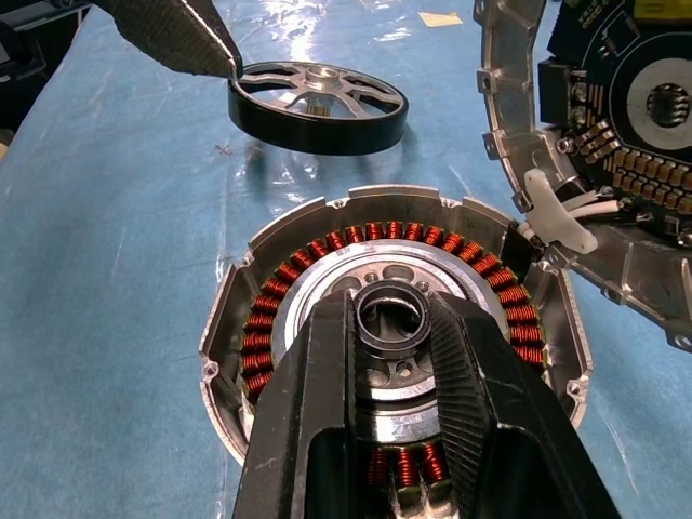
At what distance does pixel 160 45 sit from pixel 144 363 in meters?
0.11

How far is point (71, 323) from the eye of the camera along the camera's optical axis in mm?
170

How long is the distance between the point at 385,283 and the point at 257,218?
0.11 metres

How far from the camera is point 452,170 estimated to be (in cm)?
21.0

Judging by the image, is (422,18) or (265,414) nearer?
(265,414)

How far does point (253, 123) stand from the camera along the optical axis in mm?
172

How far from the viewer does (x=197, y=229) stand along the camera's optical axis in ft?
0.65

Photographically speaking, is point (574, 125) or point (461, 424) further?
point (574, 125)

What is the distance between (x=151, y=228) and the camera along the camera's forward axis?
0.661 ft

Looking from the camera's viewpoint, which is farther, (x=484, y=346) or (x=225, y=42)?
(x=225, y=42)

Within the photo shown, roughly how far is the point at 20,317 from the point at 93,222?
0.06m

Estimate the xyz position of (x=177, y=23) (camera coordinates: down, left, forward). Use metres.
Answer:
(-0.061, 0.042, 0.108)

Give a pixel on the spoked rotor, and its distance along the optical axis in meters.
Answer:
(317, 105), 0.199 meters

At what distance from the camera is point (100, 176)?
23.1 cm

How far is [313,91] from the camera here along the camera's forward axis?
198 mm

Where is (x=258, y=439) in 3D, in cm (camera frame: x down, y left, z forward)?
(2.5, 1.2, 6.1)

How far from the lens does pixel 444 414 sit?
82 millimetres
